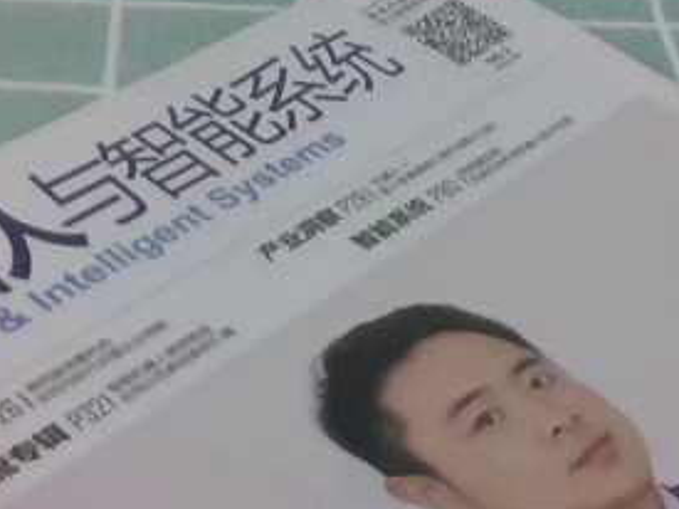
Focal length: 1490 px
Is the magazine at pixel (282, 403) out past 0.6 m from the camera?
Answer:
No
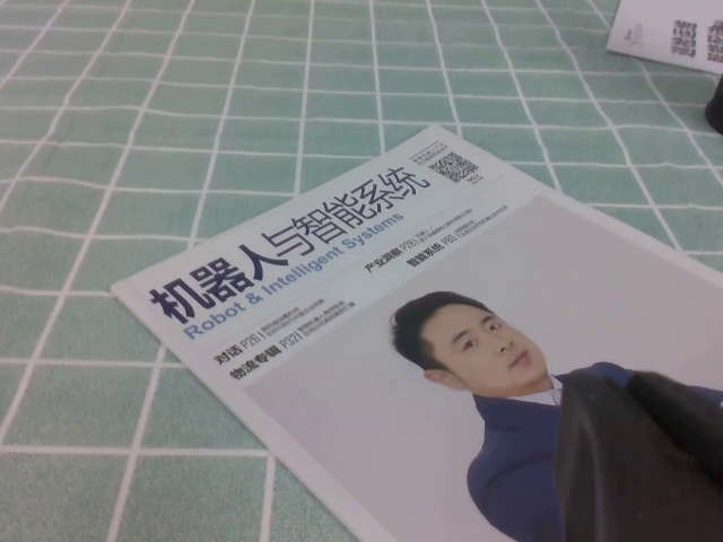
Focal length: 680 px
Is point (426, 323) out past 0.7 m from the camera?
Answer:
No
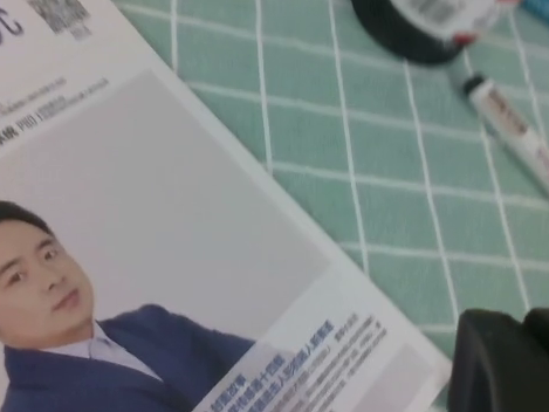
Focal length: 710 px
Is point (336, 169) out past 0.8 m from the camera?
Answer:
No
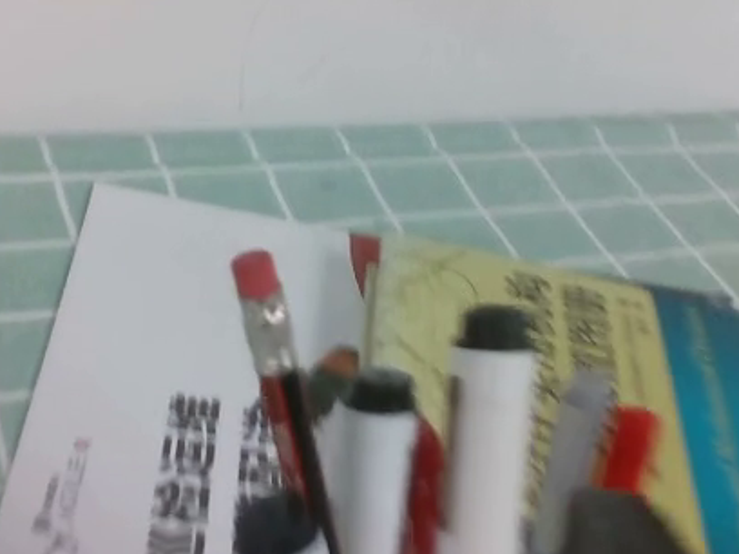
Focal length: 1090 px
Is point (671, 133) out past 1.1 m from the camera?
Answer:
No
